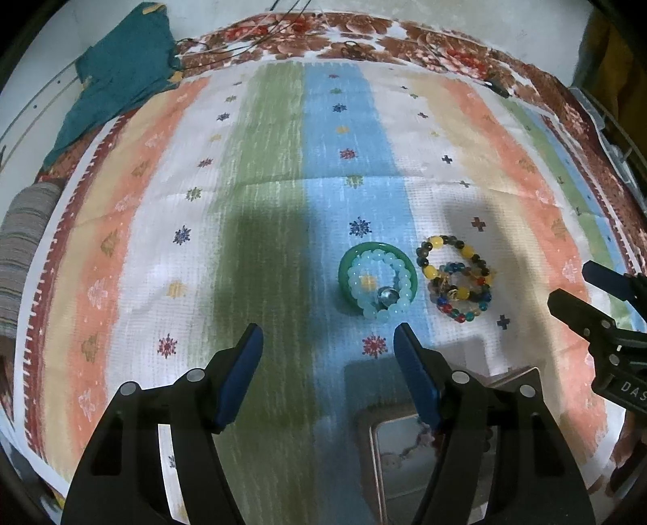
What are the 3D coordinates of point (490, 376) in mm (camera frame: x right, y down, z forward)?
(157, 107, 186)

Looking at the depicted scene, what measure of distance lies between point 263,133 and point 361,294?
25.7cm

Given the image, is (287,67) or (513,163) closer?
(513,163)

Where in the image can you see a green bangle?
[411, 268]

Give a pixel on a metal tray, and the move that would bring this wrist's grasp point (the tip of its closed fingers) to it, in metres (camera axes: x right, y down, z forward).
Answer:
(366, 428), offset (0.031, 0.094, 0.036)

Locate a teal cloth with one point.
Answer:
[117, 72]

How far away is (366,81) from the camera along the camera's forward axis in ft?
1.252

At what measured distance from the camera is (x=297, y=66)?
402mm

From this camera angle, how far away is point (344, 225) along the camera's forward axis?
0.808 feet

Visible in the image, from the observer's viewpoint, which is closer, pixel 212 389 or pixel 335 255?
pixel 212 389

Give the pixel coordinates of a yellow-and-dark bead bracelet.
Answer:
(454, 258)

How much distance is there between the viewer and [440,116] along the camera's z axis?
34.5cm

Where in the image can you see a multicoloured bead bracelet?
(461, 301)

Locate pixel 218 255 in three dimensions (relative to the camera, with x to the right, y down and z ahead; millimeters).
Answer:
(-106, -11, 226)

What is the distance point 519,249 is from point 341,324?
23.8 cm

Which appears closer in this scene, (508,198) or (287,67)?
(508,198)

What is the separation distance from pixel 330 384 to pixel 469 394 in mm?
138

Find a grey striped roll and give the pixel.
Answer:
[20, 250]

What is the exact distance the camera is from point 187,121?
0.322 m

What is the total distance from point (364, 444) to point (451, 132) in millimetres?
431

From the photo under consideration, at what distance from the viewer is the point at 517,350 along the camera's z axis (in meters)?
0.192

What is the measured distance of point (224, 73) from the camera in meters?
0.401

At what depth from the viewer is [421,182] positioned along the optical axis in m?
0.270
